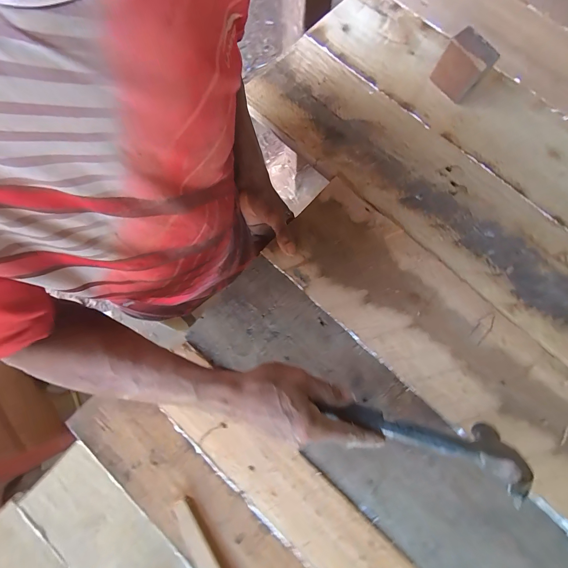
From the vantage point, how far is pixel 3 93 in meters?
0.131

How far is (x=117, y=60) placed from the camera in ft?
0.483

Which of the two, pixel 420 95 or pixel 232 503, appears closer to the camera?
pixel 232 503

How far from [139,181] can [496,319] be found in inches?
20.28

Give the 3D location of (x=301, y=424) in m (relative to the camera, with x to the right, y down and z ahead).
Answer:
(0.016, 0.134, 0.275)

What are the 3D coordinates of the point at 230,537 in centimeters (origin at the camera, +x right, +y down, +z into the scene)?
(-7.1, 33.9, 38.4)

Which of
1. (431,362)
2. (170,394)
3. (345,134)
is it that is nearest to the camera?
(170,394)

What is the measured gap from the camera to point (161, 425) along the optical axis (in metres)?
0.416

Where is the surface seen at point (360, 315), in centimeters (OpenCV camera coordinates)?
(12.0, 5.0, 45.2)

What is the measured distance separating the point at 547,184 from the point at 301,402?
0.579 metres

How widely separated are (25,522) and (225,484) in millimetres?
269

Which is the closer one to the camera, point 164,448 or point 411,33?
point 164,448

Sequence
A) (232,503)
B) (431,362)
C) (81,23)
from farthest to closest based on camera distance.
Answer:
(431,362) > (232,503) > (81,23)

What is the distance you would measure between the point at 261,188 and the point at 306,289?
6.94 inches

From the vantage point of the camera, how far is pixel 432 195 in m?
0.494

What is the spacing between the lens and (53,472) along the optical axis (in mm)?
404

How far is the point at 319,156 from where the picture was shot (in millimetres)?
499

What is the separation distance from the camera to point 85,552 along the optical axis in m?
0.382

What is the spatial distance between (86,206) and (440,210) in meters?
0.500

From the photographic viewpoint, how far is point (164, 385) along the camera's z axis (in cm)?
28.2

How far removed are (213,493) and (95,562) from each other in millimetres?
171

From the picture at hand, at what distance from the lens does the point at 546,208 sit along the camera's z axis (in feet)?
1.609

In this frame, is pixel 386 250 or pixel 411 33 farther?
pixel 411 33
